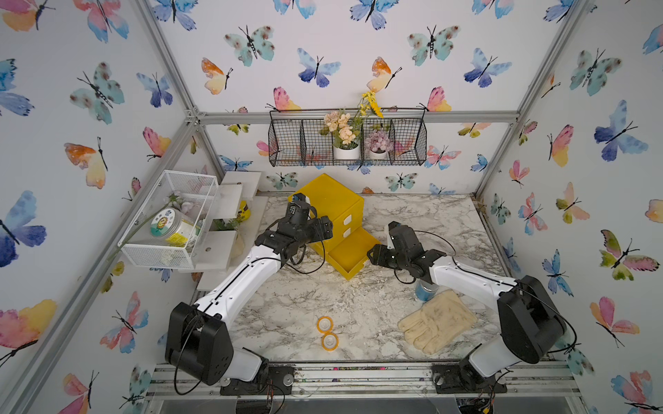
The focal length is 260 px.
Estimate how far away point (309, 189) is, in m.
0.947
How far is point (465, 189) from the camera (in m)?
1.252
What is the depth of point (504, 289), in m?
0.482
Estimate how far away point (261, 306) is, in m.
0.898
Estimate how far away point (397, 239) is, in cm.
70.6
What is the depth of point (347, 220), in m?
0.886
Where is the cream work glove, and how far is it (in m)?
(428, 327), 0.847 m
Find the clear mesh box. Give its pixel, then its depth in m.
(187, 201), 0.762 m
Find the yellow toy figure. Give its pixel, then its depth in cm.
(244, 212), 107.9 cm
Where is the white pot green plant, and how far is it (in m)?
(217, 225), 0.966 m
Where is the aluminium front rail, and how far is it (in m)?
(399, 378), 0.769 m
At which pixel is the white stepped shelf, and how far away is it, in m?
(235, 225), 0.958 m
